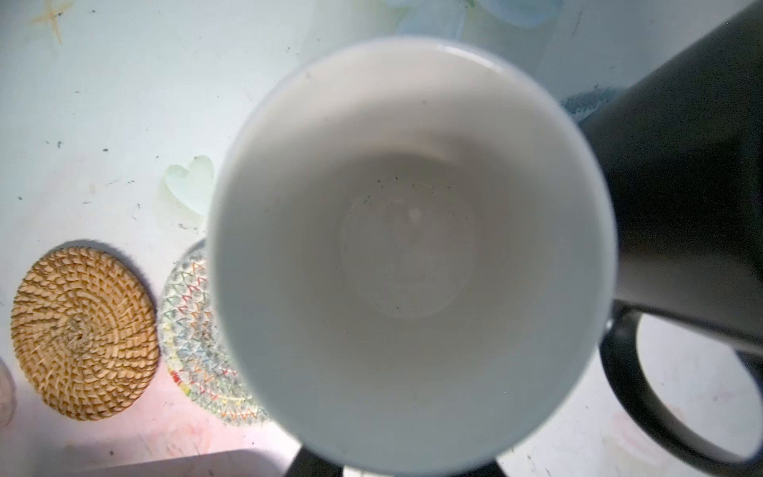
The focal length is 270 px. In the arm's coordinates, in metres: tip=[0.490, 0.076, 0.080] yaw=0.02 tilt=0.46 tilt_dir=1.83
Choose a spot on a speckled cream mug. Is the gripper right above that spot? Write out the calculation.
Speckled cream mug: pixel (411, 225)
Going straight down, the gripper lands at: (399, 336)
Error right in the picture ≈ 0.007 m
Error up in the picture ≈ 0.061 m
Picture right, in the arm's axes = (cos(yaw), sin(yaw)) = (cos(0.02), sin(0.02)) = (1.000, 0.020)
Picture up, in the arm's axes = (-sin(yaw), cos(yaw)) = (-0.020, 1.000)
Move = error right · picture right + error up · picture up = 0.007 · (1.000, 0.020) + 0.061 · (-0.020, 1.000) = (0.006, 0.061) m
Goal = tip + move = (0.490, 0.076) + (0.006, 0.061) = (0.496, 0.137) m
Length of the move = √(0.006² + 0.061²) = 0.061 m
Lined up (within 0.02 m)? 0.061 ≥ 0.02, so no
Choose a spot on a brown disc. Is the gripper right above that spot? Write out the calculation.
Brown disc: pixel (83, 330)
Going straight down, the gripper lands at: (399, 336)
Error right in the picture ≈ -0.211 m
Error up in the picture ≈ -0.004 m
Picture right, in the arm's axes = (cos(yaw), sin(yaw)) = (cos(0.02), sin(0.02)) = (1.000, 0.020)
Picture up, in the arm's axes = (-sin(yaw), cos(yaw)) = (-0.020, 1.000)
Move = error right · picture right + error up · picture up = -0.211 · (1.000, 0.020) + (-0.004) · (-0.020, 1.000) = (-0.211, -0.008) m
Goal = tip + move = (0.490, 0.076) + (-0.211, -0.008) = (0.279, 0.068) m
Length of the move = √((-0.211)² + (-0.008)²) = 0.211 m
Lined up (within 0.02 m)? 0.211 ≥ 0.02, so no
